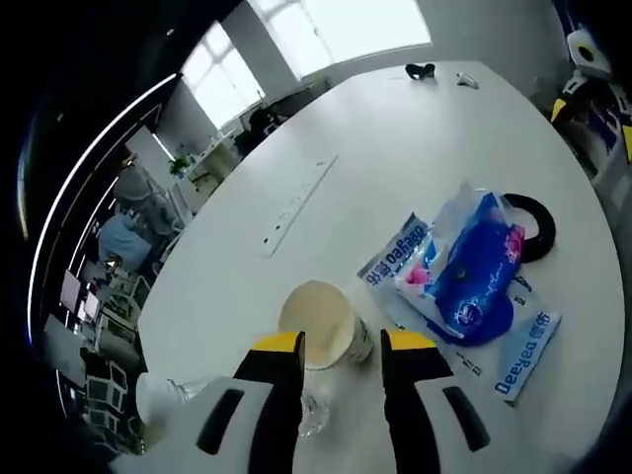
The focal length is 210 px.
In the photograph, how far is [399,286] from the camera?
19.2 cm

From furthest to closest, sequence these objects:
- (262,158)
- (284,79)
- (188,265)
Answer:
(284,79) > (262,158) > (188,265)

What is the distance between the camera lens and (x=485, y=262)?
0.165 meters

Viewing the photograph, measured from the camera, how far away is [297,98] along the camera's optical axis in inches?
75.85

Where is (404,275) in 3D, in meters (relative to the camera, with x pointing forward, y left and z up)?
(0.207, -0.070, -0.033)

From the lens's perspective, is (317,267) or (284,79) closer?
(317,267)

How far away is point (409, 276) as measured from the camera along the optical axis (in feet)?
0.666

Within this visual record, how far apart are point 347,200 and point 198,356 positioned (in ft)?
1.293

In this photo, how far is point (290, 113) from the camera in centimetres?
216.7

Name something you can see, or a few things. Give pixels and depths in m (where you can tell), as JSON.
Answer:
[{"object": "white table", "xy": [365, 148], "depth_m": 0.440}, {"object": "black cable coil", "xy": [525, 215]}, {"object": "long white power strip", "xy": [297, 203], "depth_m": 0.411}]

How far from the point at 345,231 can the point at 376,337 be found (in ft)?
0.529

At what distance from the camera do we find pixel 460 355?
0.147 m

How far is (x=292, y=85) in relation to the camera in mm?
2136

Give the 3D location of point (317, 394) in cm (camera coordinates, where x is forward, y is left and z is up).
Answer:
(18.3, 2.1, -16.4)

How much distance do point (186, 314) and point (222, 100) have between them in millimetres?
3964

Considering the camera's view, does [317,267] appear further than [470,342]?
Yes

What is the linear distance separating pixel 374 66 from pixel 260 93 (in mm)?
1784

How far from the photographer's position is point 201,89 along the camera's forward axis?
249.7 centimetres
